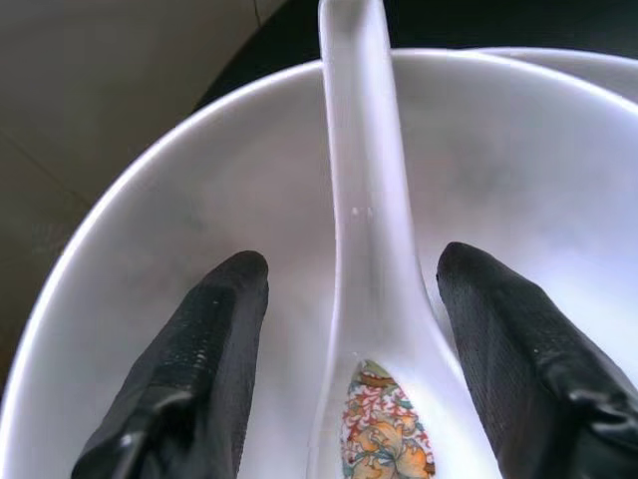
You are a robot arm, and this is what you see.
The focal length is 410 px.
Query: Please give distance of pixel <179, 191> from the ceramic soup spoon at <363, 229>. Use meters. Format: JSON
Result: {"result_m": 0.050}
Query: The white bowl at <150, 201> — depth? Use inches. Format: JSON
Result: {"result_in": 4.1}
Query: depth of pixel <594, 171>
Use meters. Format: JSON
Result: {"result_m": 0.102}
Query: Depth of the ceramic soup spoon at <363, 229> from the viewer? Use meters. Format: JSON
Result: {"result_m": 0.105}
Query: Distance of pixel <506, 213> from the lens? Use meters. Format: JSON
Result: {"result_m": 0.118}
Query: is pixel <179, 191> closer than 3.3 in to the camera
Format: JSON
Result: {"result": false}
